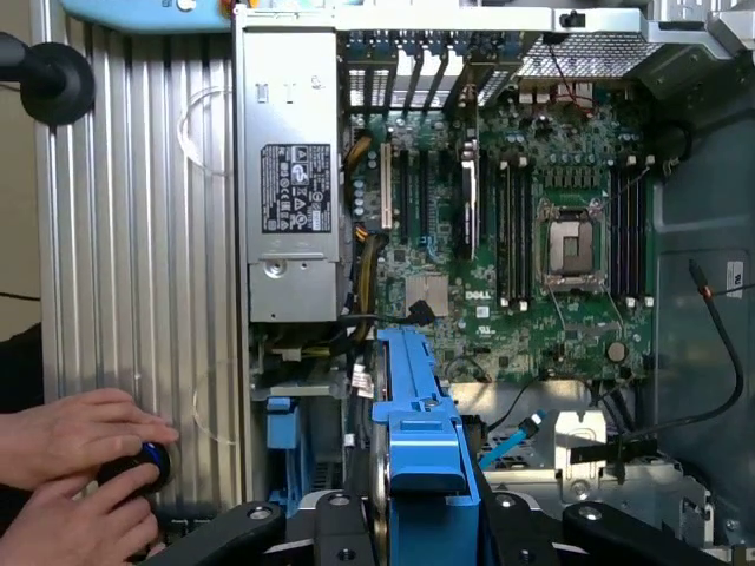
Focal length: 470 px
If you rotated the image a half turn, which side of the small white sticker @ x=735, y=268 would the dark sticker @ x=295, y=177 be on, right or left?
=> right
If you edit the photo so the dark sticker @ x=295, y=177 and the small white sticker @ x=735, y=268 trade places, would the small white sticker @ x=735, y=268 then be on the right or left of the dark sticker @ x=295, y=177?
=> left
